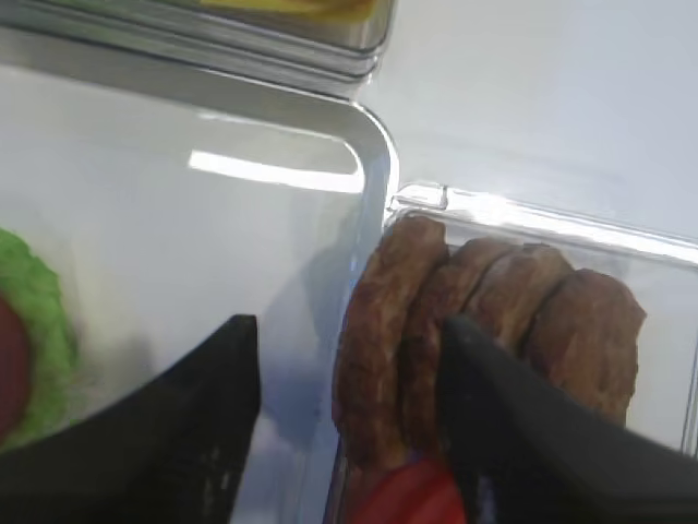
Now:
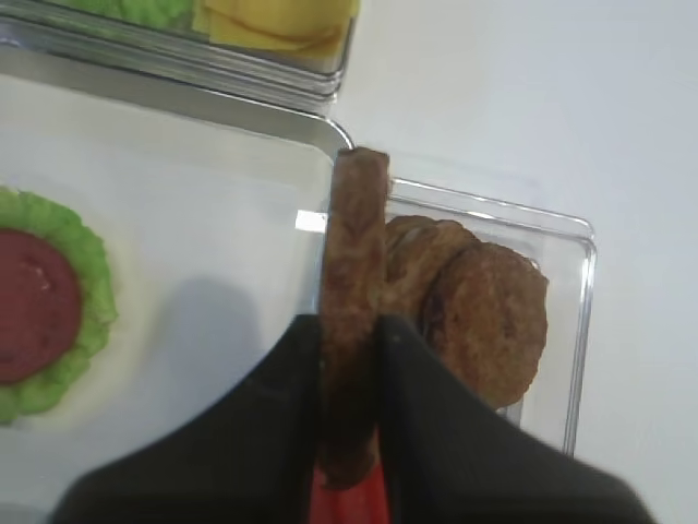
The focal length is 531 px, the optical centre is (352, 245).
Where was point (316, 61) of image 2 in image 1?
[342, 28]
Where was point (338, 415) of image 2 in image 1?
moved
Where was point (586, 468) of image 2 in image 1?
on the gripper
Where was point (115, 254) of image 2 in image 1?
[80, 285]
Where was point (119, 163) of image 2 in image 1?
[80, 165]
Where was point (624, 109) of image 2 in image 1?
out of view
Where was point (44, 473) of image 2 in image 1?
out of view
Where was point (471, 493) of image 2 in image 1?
on the gripper
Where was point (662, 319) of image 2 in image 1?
out of view
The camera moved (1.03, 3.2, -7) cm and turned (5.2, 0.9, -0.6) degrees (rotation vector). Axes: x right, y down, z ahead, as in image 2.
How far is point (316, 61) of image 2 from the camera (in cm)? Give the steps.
Match in image 1: (342, 28)
Lens distortion: small
Without the rotation = (342, 28) rotated by (-5.2, -0.9, 0.6) degrees = (336, 82)
Disparity in y = 82 − 61 = 21 px
Pixels from centre = 82 − 245 = -163 px
Depth = (focal length × move down − pixels from centre × move ahead) ÷ disparity = (531 × 3.2 − (-163) × (-7)) ÷ 21 = (1699.2 − 1141) ÷ 21 = 558.2 ÷ 21 = 26.6 cm
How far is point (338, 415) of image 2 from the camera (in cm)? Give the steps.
Match in image 1: it moved, so can't triangulate
Depth by eye ≈ 10.9 cm
